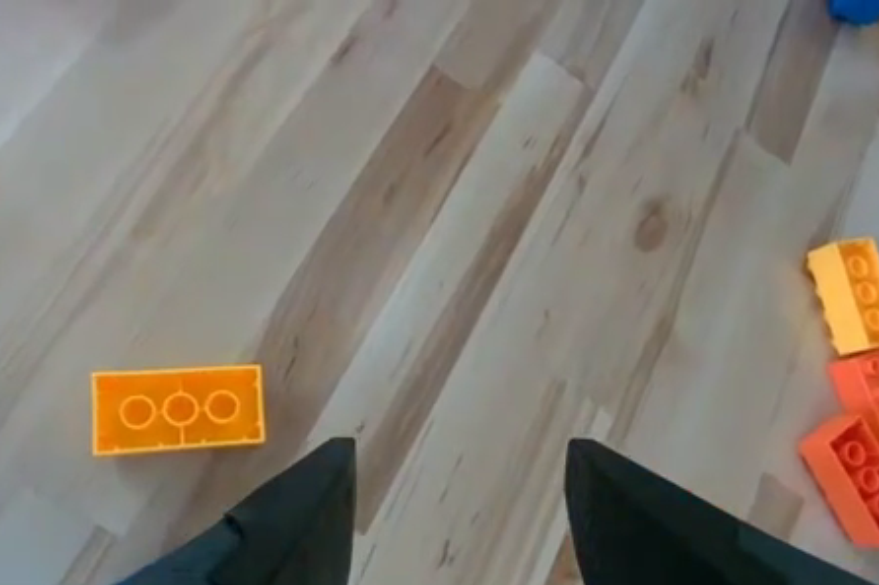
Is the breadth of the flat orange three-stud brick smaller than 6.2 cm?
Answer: yes
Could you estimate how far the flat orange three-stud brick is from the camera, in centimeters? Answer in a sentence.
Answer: It's 25.0 cm away.
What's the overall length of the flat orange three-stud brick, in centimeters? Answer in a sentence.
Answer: I'd say 6.5 cm.
